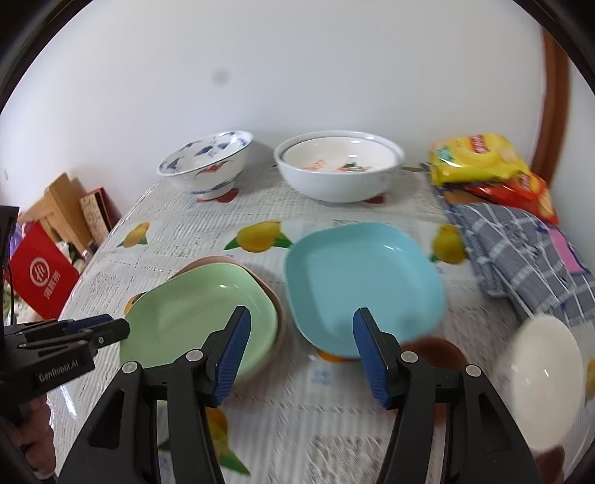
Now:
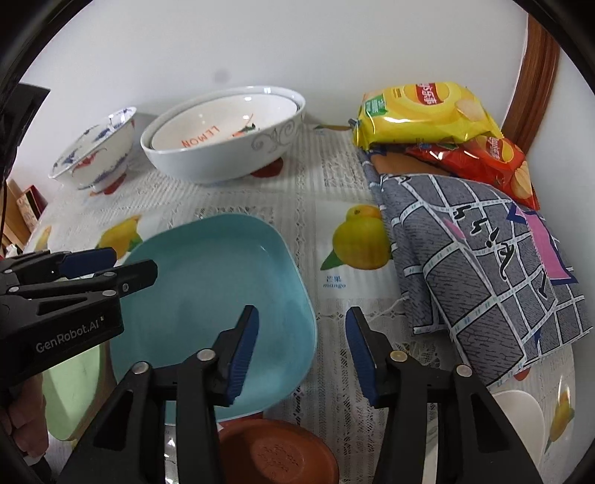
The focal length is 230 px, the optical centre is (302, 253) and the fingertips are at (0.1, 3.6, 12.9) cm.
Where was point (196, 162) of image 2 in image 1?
[329, 184]
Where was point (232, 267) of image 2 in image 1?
[377, 257]
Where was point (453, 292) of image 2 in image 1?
[509, 272]
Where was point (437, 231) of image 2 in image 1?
[497, 236]
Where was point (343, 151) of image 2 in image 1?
[422, 188]
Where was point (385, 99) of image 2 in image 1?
[450, 149]
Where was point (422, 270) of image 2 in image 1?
[491, 260]
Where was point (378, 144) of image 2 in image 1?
[446, 183]
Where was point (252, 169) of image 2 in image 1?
[372, 196]
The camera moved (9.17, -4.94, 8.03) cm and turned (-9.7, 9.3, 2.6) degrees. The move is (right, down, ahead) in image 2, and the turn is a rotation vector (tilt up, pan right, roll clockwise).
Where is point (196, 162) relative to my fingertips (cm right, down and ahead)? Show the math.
In image 1: (329, 184)
Lens distortion: too large to triangulate
Depth ≈ 17.6 cm
Right of the camera ≈ -9.4 cm
Down from the camera ≈ -8.1 cm
Offset = (right, down, depth) - fingertips = (-9.4, -8.1, 17.6) - (0.1, 3.6, 12.9) = (-9.5, -11.7, 4.7) cm
Between the fingers? no
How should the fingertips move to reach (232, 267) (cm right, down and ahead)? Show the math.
In image 1: (377, 257)
Lens distortion: small
Corrected for the turn = (377, 257) rotated by (9.7, -9.3, -2.6) degrees = (337, 216)
Disparity in x = 337 - 232 = 105 px
Pixels from centre = 337 - 302 = 35 px
Depth = (focal length × move right - pixels from centre × move ahead) / disparity = (230 × 9.17 - 35 × 8.03) / 105 = (2109.1 - 281.05) / 105 = 1828.05 / 105 = 17.4 cm
Right of the camera ≈ -5.5 cm
Down from the camera ≈ 1.1 cm
Offset = (right, down, depth) - fingertips = (-5.5, 1.1, 17.4) - (0.1, 3.6, 12.9) = (-5.6, -2.5, 4.5) cm
Between the fingers? no
